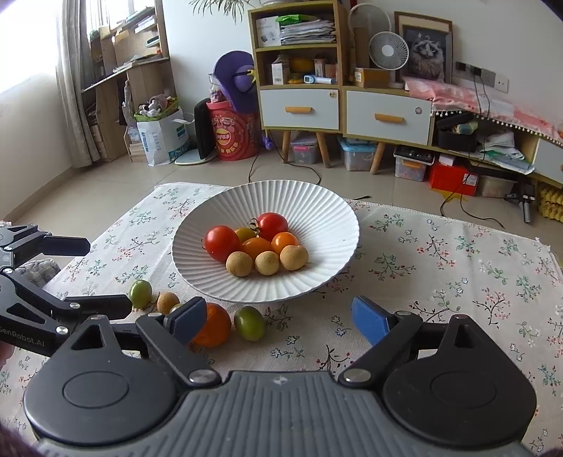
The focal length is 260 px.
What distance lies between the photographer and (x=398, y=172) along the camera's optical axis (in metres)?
1.071

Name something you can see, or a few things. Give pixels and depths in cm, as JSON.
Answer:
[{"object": "white ribbed bowl", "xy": [317, 204], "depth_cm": 32.4}, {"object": "mandarin", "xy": [215, 325], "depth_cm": 20.3}]

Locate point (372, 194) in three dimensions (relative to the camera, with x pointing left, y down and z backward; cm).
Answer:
(-37.6, -17.9, -100.3)

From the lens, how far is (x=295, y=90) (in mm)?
981

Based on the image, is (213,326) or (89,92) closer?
(213,326)

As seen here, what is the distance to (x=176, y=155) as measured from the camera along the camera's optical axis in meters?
1.493

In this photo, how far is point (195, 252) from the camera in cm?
28.0

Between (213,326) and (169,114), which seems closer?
(213,326)

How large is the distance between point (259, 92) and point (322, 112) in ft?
0.965

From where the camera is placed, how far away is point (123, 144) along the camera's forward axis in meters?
1.810

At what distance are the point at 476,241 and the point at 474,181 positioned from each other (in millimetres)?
874

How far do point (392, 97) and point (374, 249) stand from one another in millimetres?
854

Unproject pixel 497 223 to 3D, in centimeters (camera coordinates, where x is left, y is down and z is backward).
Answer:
(-88.1, -6.1, -78.1)

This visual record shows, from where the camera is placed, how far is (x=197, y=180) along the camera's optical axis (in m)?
1.240

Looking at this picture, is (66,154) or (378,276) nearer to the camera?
(378,276)

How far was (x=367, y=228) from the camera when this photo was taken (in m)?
0.326

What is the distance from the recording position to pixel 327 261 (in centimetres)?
25.0

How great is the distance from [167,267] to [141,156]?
63.45 inches
